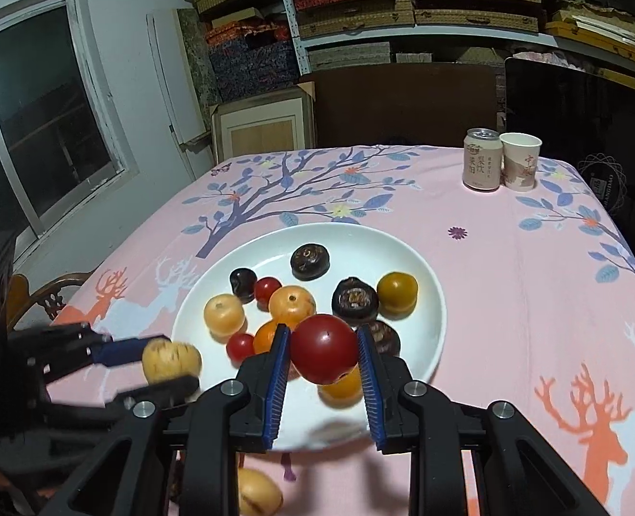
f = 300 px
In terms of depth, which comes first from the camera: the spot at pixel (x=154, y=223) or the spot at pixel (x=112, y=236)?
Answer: spot at pixel (x=154, y=223)
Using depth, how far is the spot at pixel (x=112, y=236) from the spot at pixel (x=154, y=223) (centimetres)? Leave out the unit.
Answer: 93.6
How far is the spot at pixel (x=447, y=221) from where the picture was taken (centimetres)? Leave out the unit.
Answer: 37.0
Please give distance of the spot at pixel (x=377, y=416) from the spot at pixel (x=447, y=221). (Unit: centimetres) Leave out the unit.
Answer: 35.1
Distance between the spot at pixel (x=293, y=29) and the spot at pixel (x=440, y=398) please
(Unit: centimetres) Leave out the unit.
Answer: 153.6
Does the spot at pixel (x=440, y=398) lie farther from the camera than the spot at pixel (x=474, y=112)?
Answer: No
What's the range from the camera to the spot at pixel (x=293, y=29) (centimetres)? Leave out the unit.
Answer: 109.9
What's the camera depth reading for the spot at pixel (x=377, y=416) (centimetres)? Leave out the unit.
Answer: 7.2
